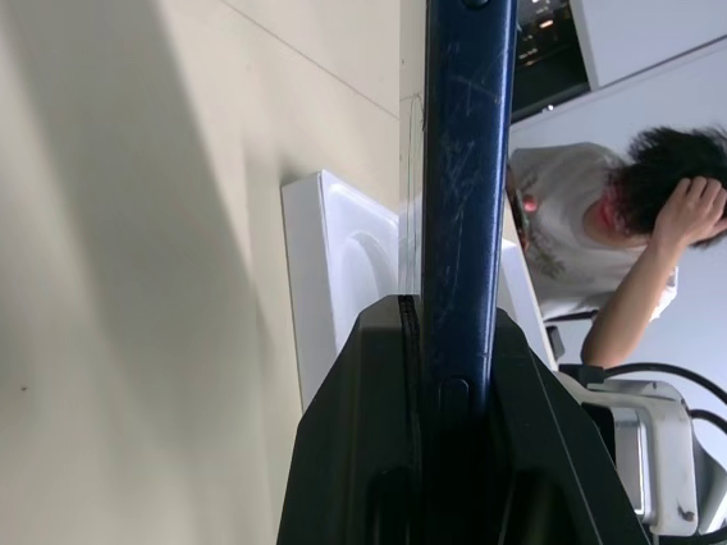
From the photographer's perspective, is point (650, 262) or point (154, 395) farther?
point (650, 262)

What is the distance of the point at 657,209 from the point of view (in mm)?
882

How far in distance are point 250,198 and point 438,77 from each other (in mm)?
190

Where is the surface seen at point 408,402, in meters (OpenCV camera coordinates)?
(0.006, 0.017, 0.067)

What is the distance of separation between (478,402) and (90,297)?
0.444 feet

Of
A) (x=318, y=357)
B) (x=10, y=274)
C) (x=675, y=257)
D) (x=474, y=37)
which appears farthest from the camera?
(x=675, y=257)

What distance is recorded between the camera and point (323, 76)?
343 millimetres

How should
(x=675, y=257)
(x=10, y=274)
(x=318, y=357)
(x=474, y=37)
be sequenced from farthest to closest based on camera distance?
(x=675, y=257) > (x=318, y=357) > (x=10, y=274) > (x=474, y=37)

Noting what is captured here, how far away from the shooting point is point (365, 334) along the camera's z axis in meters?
0.077

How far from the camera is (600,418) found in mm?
191

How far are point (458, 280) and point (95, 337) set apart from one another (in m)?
0.132

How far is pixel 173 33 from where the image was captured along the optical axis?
0.737 ft

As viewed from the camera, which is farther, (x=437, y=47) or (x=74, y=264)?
(x=74, y=264)

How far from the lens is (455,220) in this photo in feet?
0.202

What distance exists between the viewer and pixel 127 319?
0.165 meters

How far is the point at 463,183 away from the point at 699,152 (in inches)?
39.60

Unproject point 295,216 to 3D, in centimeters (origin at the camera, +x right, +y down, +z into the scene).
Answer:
(-3.4, -2.8, 25.2)

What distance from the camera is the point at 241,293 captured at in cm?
21.5

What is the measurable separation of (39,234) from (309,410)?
4.80 inches

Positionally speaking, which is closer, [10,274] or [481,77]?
[481,77]

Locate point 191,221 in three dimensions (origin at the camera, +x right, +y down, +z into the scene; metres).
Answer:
(-0.068, -0.020, 0.202)

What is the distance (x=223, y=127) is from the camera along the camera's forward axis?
23.6 cm
